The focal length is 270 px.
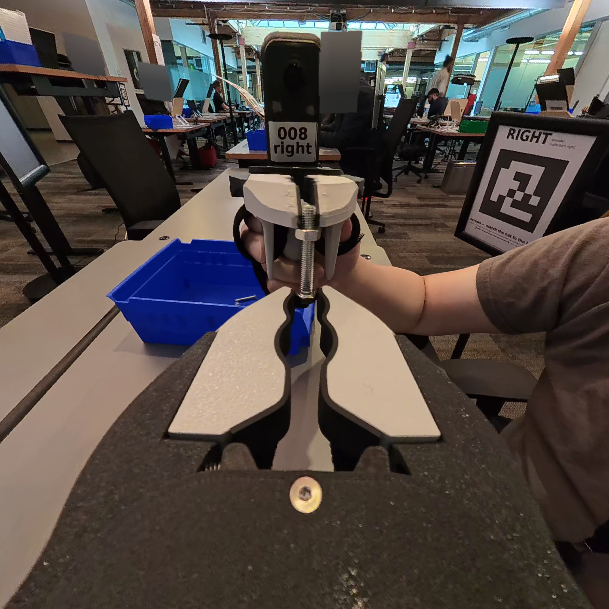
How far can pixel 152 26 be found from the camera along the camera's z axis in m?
4.707

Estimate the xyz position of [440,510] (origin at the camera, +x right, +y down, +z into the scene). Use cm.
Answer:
(2.4, 3.7, 4.7)

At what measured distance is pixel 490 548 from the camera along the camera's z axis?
43 mm

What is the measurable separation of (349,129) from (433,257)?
1.198 meters

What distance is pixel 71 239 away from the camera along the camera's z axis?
2.503 meters

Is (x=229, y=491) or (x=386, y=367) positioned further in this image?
(x=386, y=367)

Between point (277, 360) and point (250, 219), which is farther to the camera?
point (250, 219)

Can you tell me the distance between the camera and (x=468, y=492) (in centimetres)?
5.3

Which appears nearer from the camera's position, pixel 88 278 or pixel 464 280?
pixel 464 280

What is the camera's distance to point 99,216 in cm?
297.0

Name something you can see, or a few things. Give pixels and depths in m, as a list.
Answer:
- silver threaded steel bolt [307, 263]: 0.124 m
- smooth grey worktop [58, 385]: 0.389 m

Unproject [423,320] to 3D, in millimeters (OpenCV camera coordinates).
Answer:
(175, 23, 389)

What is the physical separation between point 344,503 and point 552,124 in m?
0.783

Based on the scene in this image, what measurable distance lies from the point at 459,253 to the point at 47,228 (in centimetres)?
261.8

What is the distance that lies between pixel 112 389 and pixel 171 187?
56.63 inches

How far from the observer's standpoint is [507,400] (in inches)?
19.72

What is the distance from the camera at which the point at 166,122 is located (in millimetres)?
3555

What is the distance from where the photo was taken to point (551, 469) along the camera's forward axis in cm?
30.6
